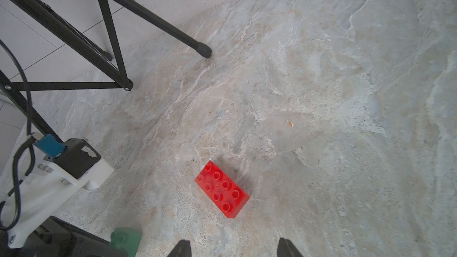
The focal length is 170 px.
Are the gripper fingertips closer than 20cm to the red rectangle brick? Return JSON. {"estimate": true}
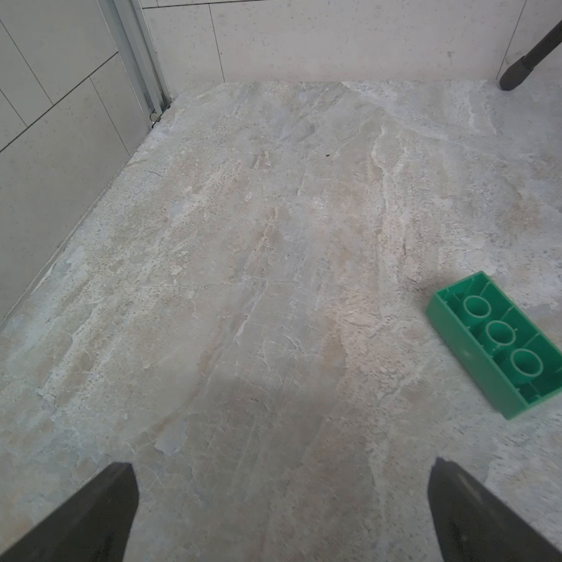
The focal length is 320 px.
Are the gripper fingertips closer than 6.2cm to the dark green rectangle at x=503, y=341? Return JSON. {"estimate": false}
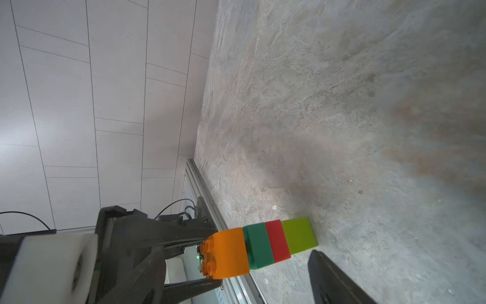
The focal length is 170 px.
Are the gripper fingertips closer than 30cm to the lime-green block? Return JSON. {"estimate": true}
